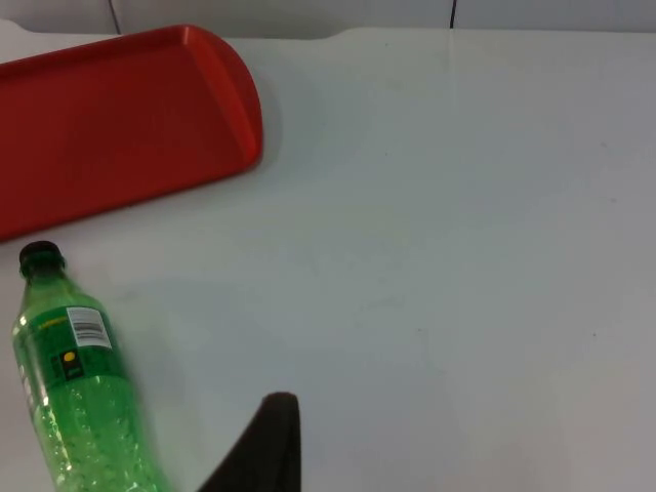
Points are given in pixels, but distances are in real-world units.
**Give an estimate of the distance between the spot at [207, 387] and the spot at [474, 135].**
approx. 0.353 m

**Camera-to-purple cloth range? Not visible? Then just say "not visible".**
not visible

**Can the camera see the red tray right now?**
yep

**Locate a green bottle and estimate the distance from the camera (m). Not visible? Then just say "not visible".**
[76, 400], 0.370 m

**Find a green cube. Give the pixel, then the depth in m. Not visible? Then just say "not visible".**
not visible

